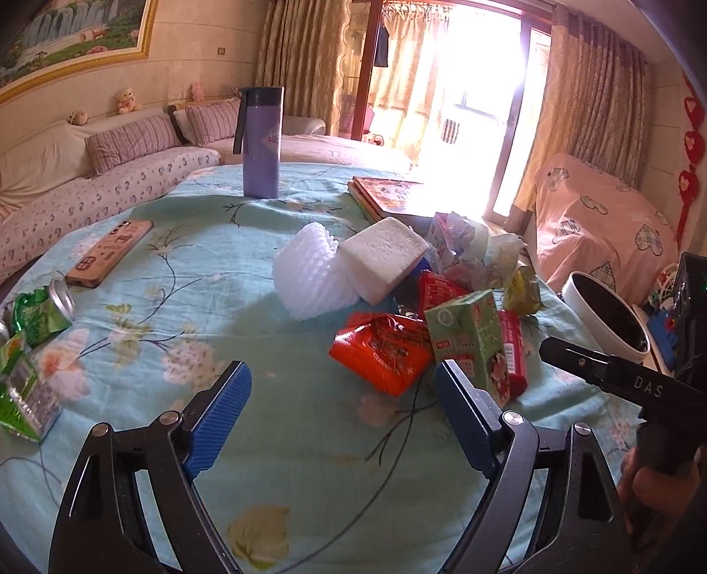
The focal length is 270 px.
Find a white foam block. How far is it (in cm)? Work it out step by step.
Position in the image: (382, 258)
Opposite edges: (357, 233), (403, 279)
Size in the image = sqrt((403 - 357)^2 + (279 - 233)^2) = 65 px
Physical size ≈ 5.2 cm
Distance = focal length * physical size / size in the image = 270 * 5.2 / 65 = 21.6 cm
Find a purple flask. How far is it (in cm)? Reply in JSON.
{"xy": [261, 141], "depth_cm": 36.0}
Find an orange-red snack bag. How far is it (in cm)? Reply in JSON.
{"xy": [382, 355], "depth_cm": 16.4}
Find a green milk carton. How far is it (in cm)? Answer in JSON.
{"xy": [470, 342], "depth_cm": 14.4}
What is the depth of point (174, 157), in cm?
122.2
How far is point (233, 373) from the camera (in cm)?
10.4
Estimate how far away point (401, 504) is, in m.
0.119
